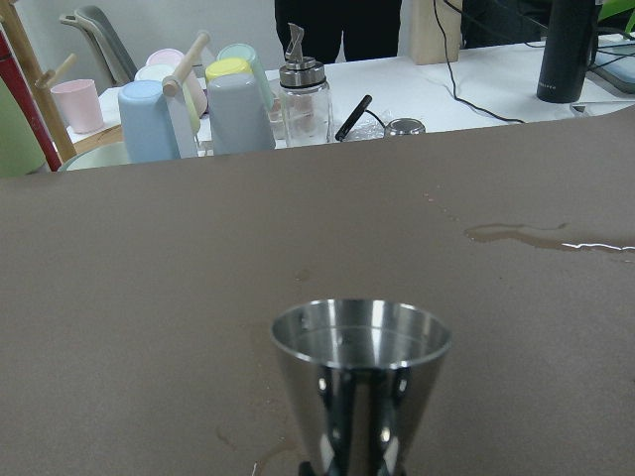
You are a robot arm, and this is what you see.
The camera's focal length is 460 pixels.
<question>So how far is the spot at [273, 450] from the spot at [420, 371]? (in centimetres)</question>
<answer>10.2cm</answer>
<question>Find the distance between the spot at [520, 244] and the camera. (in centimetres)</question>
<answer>32.3cm</answer>
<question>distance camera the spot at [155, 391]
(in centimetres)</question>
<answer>24.9cm</answer>
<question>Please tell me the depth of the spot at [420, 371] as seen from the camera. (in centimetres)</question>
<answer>15.0cm</answer>
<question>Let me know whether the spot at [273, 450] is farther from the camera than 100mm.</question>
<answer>Yes</answer>
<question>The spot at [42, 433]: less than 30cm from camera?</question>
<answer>Yes</answer>
